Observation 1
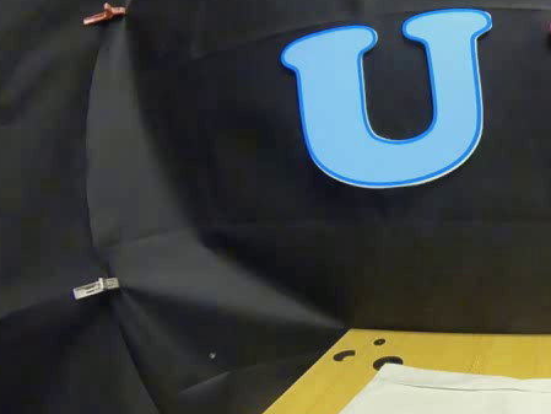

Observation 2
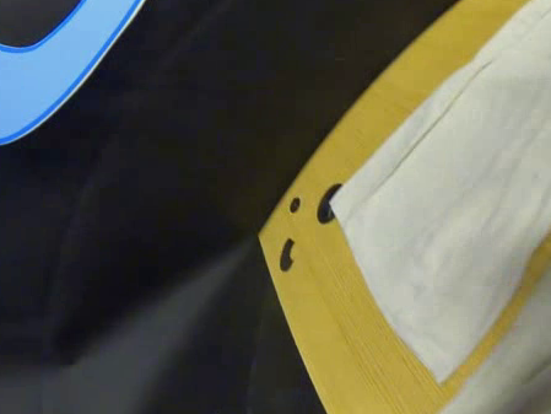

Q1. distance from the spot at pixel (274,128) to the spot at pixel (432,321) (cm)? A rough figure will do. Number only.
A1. 37

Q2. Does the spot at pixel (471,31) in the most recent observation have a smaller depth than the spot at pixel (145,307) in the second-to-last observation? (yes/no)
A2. Yes.

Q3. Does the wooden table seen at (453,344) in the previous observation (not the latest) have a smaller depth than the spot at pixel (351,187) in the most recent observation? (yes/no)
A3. No.

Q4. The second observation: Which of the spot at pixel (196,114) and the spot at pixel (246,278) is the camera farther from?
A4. spot at pixel (246,278)

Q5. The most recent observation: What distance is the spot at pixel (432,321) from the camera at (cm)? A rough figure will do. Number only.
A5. 26

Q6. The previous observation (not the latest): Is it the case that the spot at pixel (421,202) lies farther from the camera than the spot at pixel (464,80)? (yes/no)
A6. Yes.

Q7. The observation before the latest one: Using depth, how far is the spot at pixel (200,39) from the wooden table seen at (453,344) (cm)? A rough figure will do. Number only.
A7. 85

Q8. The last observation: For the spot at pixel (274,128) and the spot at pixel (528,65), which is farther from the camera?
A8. spot at pixel (274,128)

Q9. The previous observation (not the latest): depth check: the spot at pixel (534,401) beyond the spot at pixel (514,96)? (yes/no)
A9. No.

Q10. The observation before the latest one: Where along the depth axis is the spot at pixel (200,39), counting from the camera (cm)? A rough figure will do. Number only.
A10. 74

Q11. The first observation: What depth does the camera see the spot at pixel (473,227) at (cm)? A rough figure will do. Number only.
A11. 56

